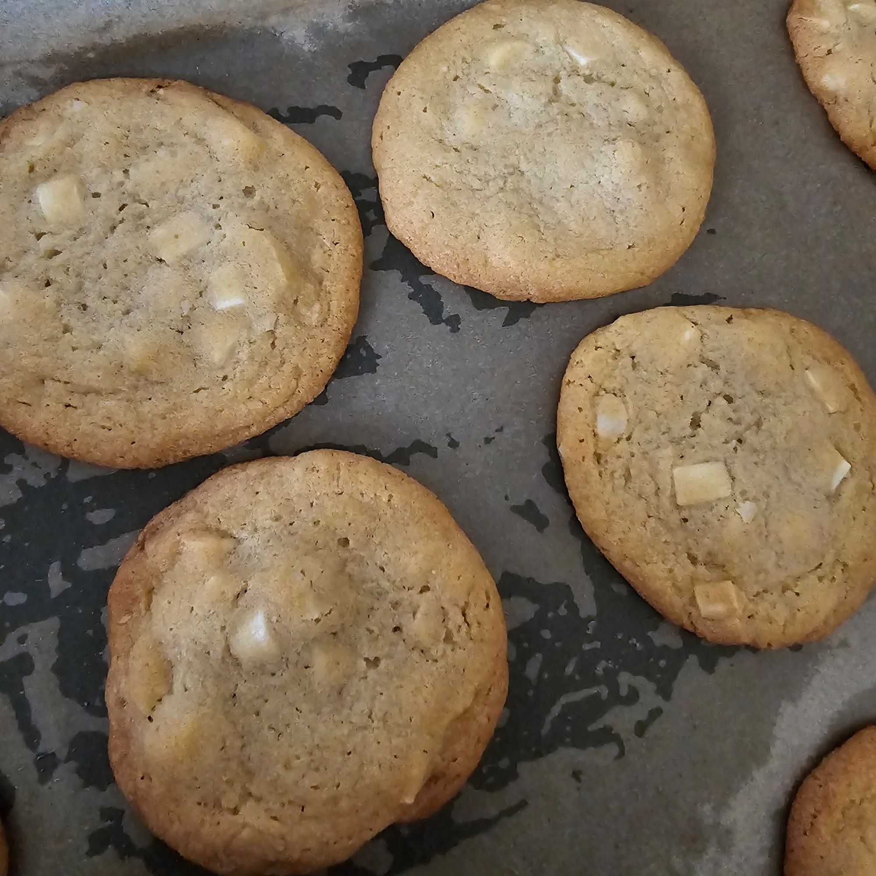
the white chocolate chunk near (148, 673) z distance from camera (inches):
11
